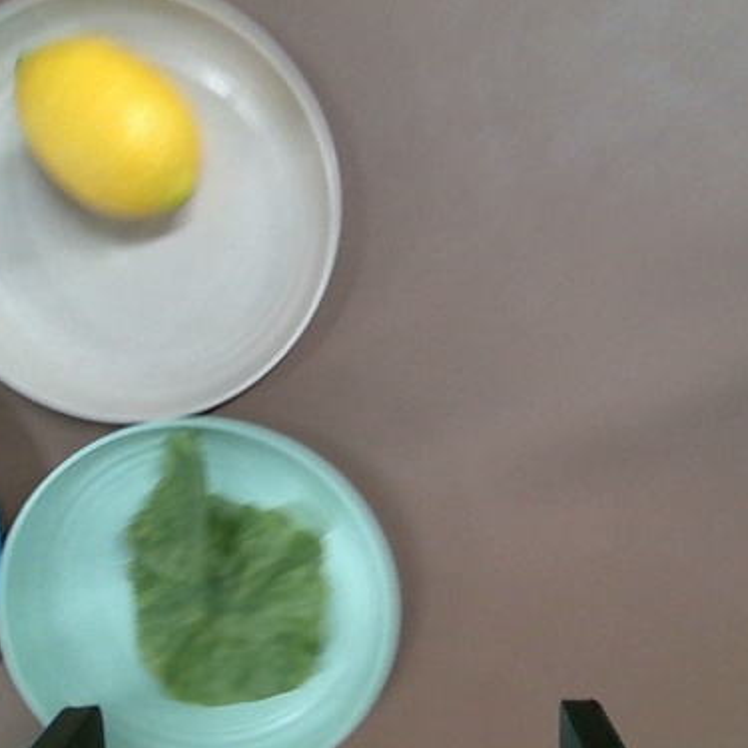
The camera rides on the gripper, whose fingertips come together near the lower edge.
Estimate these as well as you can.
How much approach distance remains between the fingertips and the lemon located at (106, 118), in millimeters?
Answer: 177 millimeters.
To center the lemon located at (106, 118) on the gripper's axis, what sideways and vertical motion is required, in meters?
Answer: Left: 0.104 meters / up: 0.171 meters.
